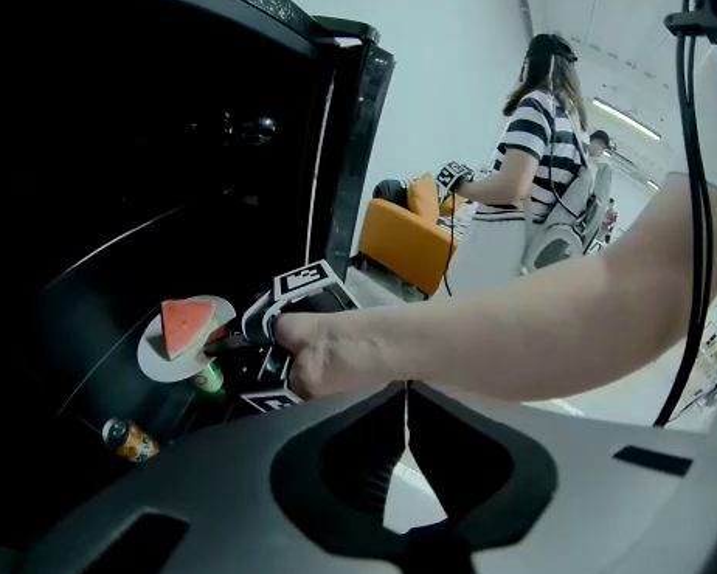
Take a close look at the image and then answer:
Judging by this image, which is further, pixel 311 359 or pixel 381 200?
pixel 381 200

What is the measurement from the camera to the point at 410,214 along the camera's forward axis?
1.318 metres

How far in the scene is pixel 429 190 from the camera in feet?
4.779

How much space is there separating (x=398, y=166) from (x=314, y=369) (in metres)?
1.492

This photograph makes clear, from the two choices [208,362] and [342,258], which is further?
[342,258]

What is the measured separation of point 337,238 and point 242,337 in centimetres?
16.7

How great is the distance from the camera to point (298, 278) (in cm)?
25.5

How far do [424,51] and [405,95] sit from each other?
284 mm

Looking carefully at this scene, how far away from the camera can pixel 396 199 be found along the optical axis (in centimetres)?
141.1

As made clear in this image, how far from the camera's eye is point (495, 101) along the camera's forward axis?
1.751 meters

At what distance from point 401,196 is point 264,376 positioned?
1.422m

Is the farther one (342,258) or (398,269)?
(398,269)

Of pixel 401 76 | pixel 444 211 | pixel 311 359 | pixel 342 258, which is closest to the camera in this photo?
pixel 311 359

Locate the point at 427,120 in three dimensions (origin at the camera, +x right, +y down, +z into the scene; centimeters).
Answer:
(41.6, -110.8, 128.0)

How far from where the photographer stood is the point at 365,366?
163 millimetres

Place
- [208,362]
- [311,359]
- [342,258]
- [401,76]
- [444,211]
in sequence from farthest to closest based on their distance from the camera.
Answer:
[444,211]
[401,76]
[342,258]
[208,362]
[311,359]

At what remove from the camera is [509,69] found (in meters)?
1.537

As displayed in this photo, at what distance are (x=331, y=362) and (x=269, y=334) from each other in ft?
0.234

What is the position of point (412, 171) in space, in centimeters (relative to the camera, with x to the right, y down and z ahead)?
(36.1, -82.9, 152.0)

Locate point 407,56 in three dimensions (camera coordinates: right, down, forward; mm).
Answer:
(188, -1164, 854)

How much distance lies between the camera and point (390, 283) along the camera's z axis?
5.405 ft

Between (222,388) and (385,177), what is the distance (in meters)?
1.397

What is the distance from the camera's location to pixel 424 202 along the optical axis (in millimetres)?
1375
